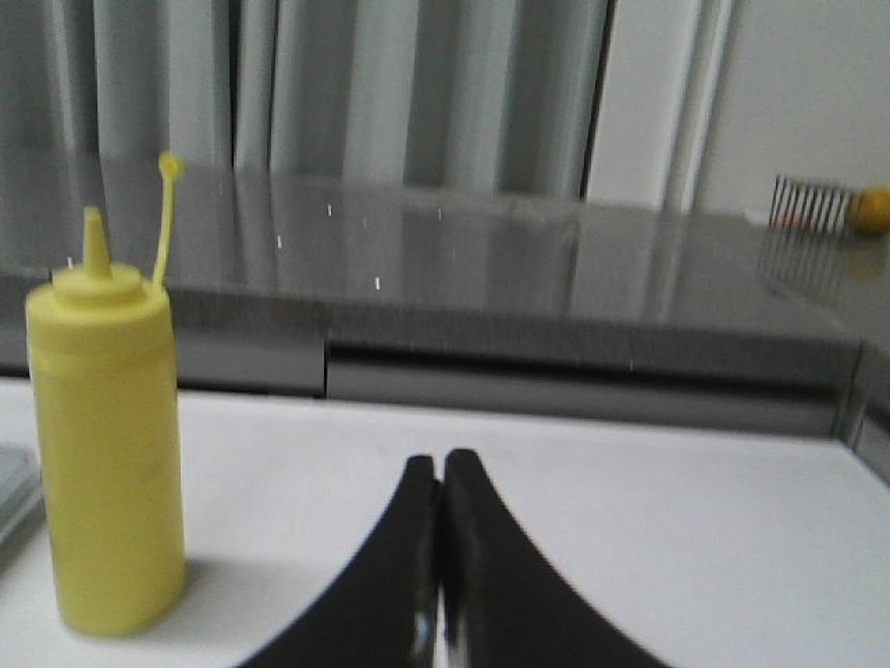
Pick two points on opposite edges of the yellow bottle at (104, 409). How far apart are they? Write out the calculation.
Real size ~ 20.2 cm
Opposite edges: (103, 229), (107, 634)
Size in the image = sqrt((107 - 103)**2 + (634 - 229)**2) = 405 px
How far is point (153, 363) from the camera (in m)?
0.32
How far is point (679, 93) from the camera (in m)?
1.09
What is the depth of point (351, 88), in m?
1.16
